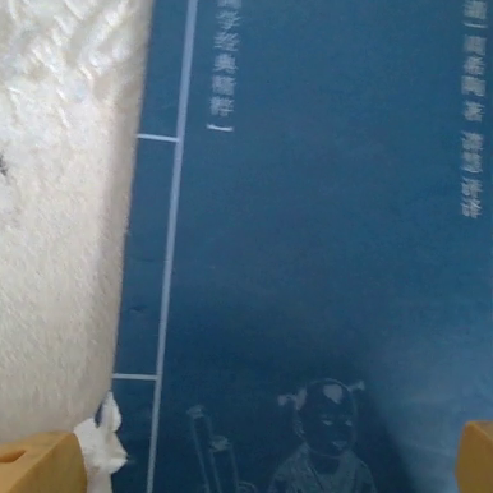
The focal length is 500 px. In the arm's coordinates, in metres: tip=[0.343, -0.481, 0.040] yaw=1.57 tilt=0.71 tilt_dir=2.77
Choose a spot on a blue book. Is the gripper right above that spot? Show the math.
Blue book: pixel (368, 216)
Where the gripper would land: (254, 441)
Error right in the picture ≈ 0.024 m
Error up in the picture ≈ 0.048 m
Picture right, in the arm's axes = (cos(yaw), sin(yaw)) = (cos(1.57), sin(1.57)) = (0.001, 1.000)
Picture up, in the arm's axes = (-sin(yaw), cos(yaw)) = (-1.000, 0.001)
Move = error right · picture right + error up · picture up = 0.024 · (0.001, 1.000) + 0.048 · (-1.000, 0.001) = (-0.048, 0.024) m
Target = tip + move = (0.343, -0.481) + (-0.048, 0.024) = (0.295, -0.457) m
Distance to move = √((-0.048)² + 0.024²) = 0.054 m
Lined up (within 0.02 m)? 0.054 ≥ 0.02, so no
